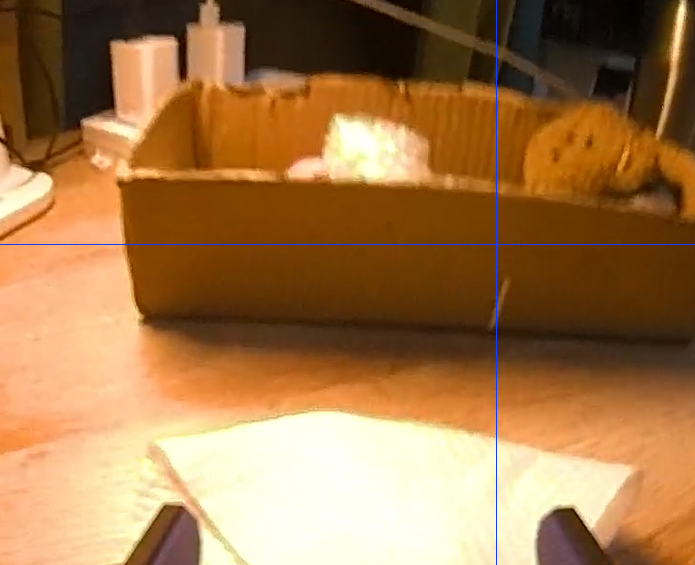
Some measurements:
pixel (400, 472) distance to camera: 5.9 inches
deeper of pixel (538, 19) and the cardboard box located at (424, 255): pixel (538, 19)
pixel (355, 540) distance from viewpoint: 5.2 inches
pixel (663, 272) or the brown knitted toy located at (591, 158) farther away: the brown knitted toy located at (591, 158)
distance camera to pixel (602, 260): 8.0 inches
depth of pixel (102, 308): 9.1 inches
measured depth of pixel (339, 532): 5.3 inches
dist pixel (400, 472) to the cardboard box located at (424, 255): 3.3 inches
